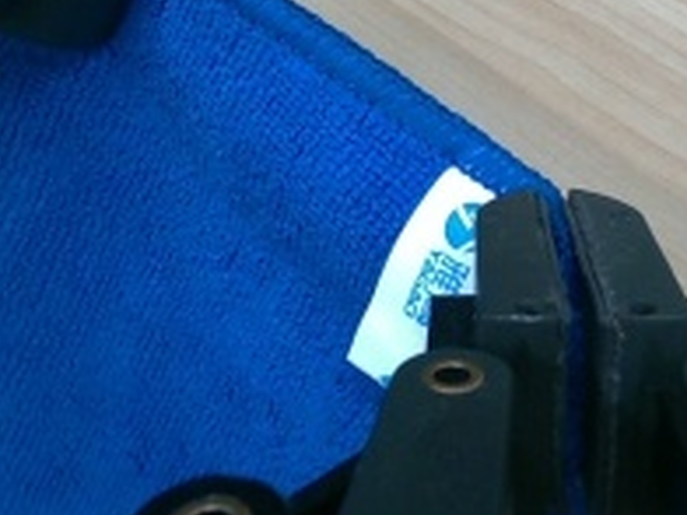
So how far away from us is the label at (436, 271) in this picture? 0.095 meters
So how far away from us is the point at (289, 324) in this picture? 0.121 meters
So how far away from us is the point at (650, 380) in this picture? 0.071 meters
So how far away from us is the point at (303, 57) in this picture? 0.116 meters
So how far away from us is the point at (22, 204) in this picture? 0.150 meters
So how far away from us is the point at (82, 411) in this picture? 0.156 meters
